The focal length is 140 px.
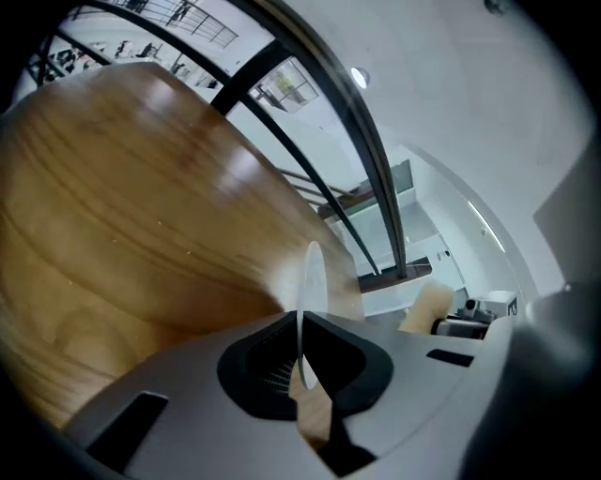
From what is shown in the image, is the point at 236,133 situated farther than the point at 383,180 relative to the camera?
No

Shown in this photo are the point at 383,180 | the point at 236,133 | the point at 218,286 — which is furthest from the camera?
the point at 383,180

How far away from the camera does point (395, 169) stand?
9.206ft

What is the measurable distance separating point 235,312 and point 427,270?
1647 mm

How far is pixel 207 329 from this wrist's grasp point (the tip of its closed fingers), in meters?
0.110

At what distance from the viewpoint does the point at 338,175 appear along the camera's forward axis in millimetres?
1995

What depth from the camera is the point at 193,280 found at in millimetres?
127

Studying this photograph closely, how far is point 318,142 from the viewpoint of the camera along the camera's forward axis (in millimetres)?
1605

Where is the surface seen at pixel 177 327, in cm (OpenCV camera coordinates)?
(-11.3, 8.1, 9.5)

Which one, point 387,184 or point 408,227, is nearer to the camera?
point 387,184

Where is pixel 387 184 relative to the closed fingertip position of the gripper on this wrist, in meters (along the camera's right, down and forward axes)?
(0.298, -0.251, 0.319)

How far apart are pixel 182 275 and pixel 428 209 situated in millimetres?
4636

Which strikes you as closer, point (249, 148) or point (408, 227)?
point (249, 148)

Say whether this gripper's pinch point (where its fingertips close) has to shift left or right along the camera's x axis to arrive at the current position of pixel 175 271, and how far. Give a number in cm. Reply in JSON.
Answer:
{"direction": "left", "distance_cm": 13.2}

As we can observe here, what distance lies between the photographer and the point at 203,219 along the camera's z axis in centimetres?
15.4

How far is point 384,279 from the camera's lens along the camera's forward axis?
1.295 meters

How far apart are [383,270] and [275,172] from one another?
124.9cm

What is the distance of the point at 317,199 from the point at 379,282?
1.557 metres

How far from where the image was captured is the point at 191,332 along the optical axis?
104 mm

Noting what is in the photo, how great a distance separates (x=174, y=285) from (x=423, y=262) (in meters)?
1.676

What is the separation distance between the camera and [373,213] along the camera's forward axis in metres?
3.915

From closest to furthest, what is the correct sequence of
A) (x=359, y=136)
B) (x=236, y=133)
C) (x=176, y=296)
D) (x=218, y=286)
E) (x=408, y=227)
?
(x=176, y=296)
(x=218, y=286)
(x=236, y=133)
(x=359, y=136)
(x=408, y=227)

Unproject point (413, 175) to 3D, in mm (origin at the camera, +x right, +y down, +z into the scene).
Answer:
(2876, -1643, 2828)

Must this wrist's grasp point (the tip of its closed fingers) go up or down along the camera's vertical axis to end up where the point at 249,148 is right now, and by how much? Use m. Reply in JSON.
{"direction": "up", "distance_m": 0.246}

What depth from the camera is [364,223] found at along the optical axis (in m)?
3.941

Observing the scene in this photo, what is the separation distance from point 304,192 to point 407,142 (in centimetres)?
223.0

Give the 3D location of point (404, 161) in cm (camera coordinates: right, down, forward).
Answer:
(244.6, -185.2, 262.2)
